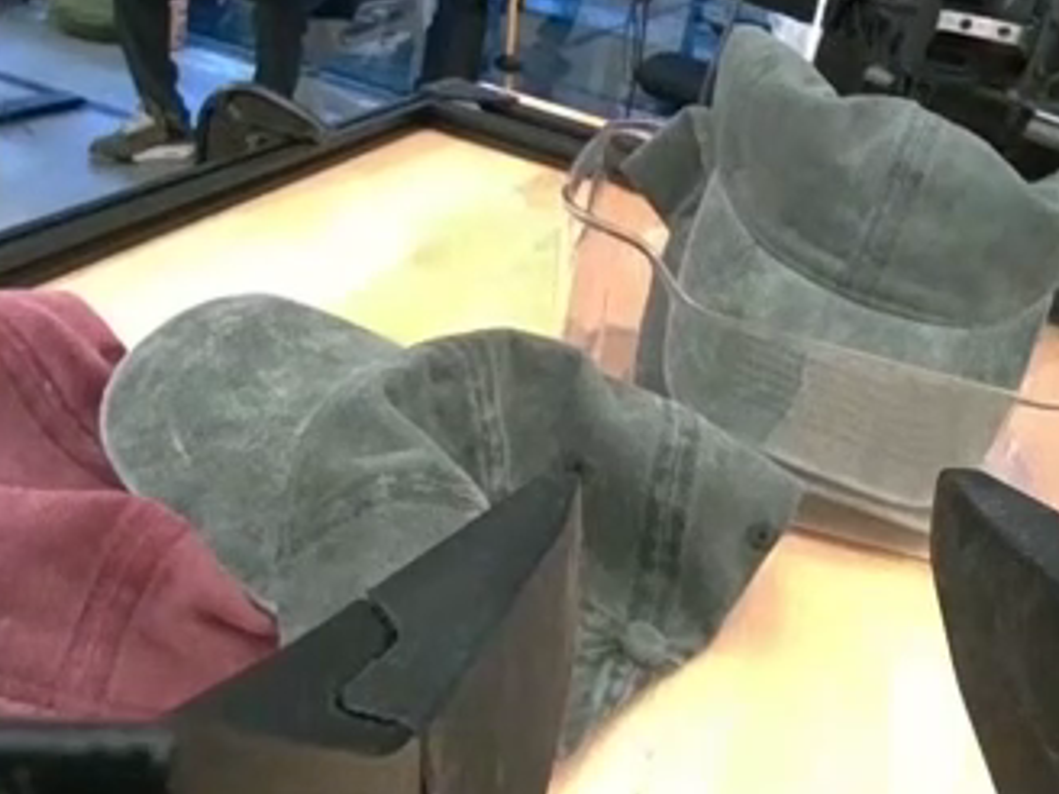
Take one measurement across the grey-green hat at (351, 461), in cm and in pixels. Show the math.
True size ≈ 20.9 cm
Edge pixels: (117, 368), (726, 610)
Size in the image = √((726 − 117)² + (610 − 368)²) = 655 px
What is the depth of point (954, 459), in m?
0.404
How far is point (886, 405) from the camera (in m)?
0.398
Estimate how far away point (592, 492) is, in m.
0.337
